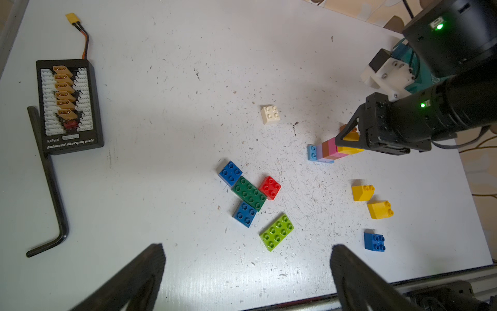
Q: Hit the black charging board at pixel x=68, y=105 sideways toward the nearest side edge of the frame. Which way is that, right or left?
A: left
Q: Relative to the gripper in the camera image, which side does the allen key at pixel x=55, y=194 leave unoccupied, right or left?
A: right
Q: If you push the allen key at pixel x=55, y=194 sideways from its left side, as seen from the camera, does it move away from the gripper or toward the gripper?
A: toward the gripper
